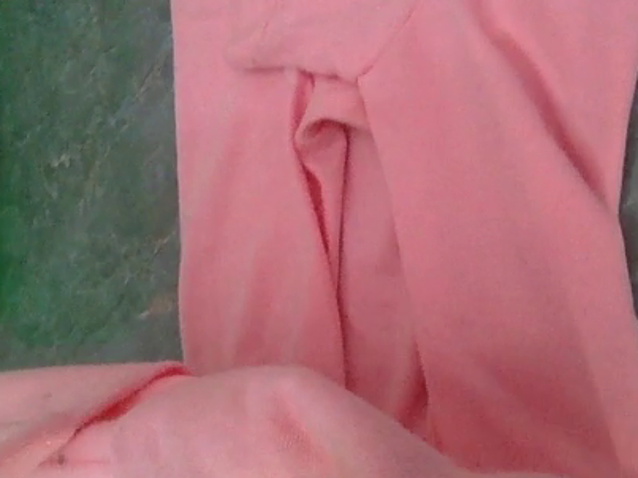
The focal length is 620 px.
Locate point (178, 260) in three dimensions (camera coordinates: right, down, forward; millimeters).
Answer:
(-70, 11, 317)

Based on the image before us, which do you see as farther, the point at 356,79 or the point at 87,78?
the point at 87,78

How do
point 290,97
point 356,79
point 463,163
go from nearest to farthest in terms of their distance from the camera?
point 463,163 → point 356,79 → point 290,97

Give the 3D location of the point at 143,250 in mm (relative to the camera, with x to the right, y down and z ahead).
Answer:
(-92, 7, 338)

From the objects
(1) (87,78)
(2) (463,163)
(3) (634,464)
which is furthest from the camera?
(1) (87,78)

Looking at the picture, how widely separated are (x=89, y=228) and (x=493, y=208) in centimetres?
26.4

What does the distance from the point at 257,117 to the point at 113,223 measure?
0.440ft

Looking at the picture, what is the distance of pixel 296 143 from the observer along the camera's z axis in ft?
0.788

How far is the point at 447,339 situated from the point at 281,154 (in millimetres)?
102

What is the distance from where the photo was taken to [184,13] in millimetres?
305

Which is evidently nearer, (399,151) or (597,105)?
(597,105)

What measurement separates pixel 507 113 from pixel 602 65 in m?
0.030

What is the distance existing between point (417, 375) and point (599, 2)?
13.0 centimetres

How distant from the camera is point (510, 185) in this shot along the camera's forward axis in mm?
181

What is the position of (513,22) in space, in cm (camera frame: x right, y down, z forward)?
(5.9, -6.6, 18.8)

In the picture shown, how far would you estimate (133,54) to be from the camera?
0.341 meters

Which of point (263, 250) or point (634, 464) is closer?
point (634, 464)

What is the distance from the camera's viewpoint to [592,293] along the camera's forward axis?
16.6 centimetres

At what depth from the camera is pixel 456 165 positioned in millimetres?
193

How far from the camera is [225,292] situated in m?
0.275

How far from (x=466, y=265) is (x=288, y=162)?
0.289 ft

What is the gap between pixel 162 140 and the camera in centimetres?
32.5

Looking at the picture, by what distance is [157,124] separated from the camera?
12.87 inches
